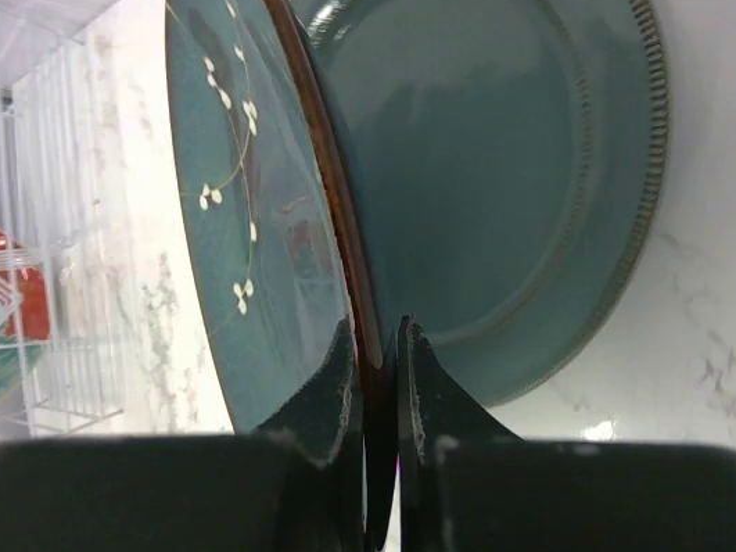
From the lens, the spot at pixel (171, 211) is about 16.7 inches away.
Measured from the camera, the spot at pixel (506, 473) is 1.3 inches away.
The spot at pixel (179, 57) is at a depth of 8.9 inches.
Going straight from the spot at pixel (410, 133) to the spot at pixel (246, 336) covers 4.7 inches.
The spot at pixel (167, 190) appears at a camera distance of 16.8 inches.
